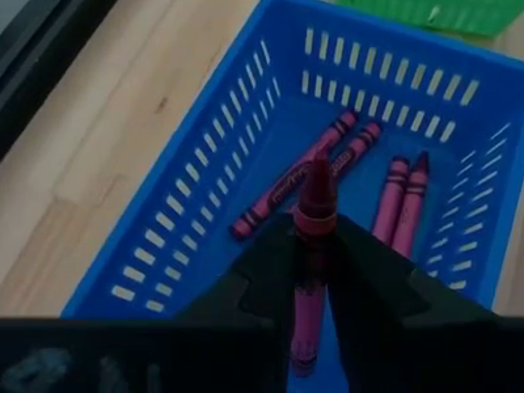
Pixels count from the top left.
[request] From the tips of the fingers, how far is it to the blue basket at (498, 85)? Round it. Answer in a sentence.
[reply] The distance separating the blue basket at (498, 85) from the fingertips is 0.10 m.
[request] At what distance from the camera does the magenta crayon at (309, 248) appear? Round it. Answer in a sentence.
[reply] From the viewpoint of this photo, the magenta crayon at (309, 248) is 0.09 m away.
